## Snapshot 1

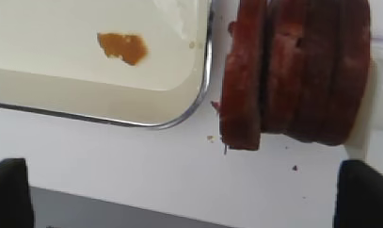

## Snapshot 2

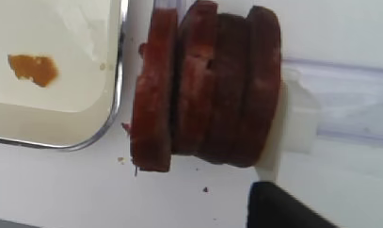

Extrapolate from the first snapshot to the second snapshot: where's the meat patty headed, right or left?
left
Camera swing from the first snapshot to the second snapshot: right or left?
right
